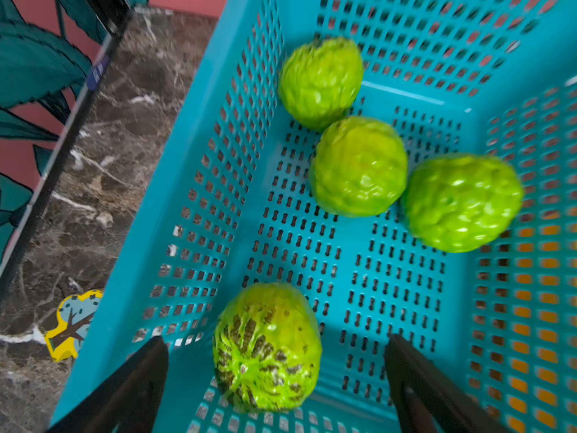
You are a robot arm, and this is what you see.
Is the fruit located at (267, 341) less than 9 centimetres from the gripper's fingertips? Yes or no? yes
image from the wrist: is it up or down to get on the marble located at (12, 391)
Reply in plain English. Shift down.
From the fingertips, how far forward (along the gripper axis) is the marble located at (12, 391) (cm)? Reply in plain English. That'd be 5.0 centimetres.
